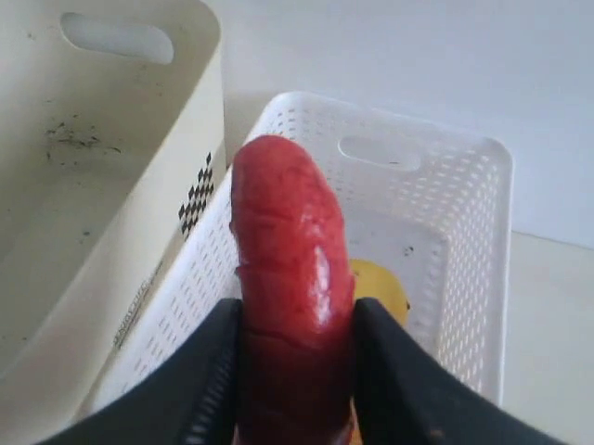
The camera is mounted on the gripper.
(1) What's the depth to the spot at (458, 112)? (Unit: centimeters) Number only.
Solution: 27.1
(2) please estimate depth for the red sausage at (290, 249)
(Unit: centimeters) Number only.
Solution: 9.3
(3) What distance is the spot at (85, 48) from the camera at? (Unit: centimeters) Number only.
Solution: 30.4
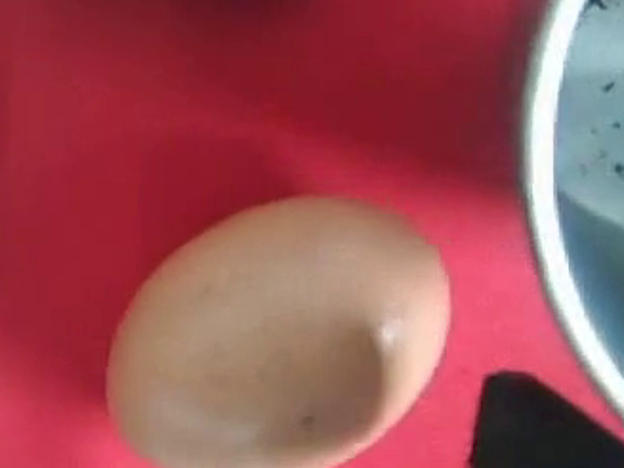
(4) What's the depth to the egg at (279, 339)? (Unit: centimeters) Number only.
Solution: 13.9
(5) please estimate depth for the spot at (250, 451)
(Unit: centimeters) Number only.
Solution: 14.4
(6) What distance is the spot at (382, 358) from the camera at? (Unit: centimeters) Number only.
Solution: 14.1
